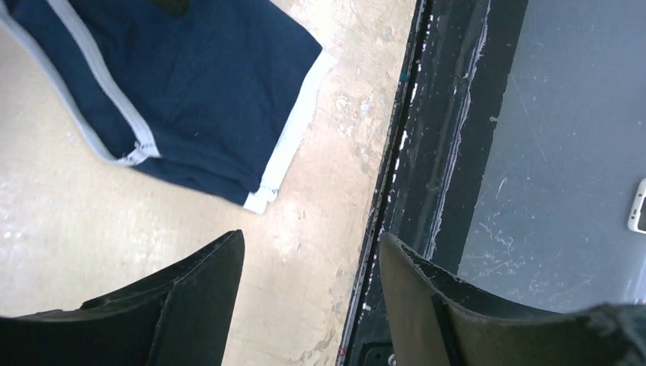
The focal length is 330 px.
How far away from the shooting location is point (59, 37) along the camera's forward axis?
201 mm

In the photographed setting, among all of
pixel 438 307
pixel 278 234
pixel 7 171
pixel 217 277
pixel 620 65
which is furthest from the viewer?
pixel 620 65

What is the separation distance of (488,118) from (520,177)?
0.088m

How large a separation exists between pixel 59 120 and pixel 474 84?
1.148 ft

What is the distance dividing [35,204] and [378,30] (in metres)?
0.290

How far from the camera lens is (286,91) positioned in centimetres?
25.6

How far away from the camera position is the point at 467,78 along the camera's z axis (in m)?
0.328

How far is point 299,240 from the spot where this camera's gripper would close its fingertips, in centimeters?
14.6

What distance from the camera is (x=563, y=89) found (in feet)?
1.260

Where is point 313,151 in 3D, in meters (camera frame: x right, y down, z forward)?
(-0.012, -0.028, 0.284)

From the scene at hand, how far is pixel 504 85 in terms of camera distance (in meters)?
0.347

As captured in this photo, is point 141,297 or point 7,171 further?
point 7,171

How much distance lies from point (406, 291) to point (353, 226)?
214mm

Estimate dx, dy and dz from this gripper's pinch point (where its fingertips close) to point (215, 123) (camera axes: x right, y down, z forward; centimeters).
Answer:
(-7.4, -6.9, 9.2)

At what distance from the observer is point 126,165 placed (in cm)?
22.4

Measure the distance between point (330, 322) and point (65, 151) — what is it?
0.840 ft

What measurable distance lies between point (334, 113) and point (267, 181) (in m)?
0.082

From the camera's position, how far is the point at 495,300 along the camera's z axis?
2.97 inches

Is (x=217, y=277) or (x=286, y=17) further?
(x=286, y=17)

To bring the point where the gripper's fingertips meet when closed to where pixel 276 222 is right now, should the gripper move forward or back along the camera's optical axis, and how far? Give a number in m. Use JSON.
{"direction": "forward", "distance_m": 0.132}

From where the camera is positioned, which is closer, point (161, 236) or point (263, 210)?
point (161, 236)

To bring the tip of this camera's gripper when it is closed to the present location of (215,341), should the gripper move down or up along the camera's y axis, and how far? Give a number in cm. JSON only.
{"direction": "down", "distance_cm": 2.8}

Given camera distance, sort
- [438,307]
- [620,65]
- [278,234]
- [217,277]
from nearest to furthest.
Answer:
1. [438,307]
2. [217,277]
3. [278,234]
4. [620,65]

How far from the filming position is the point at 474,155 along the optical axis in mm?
345

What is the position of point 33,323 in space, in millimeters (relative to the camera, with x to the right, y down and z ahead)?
(-37, 18, 41)

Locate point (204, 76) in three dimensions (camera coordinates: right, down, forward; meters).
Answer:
(-0.088, -0.077, 0.234)

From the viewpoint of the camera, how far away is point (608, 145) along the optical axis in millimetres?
435
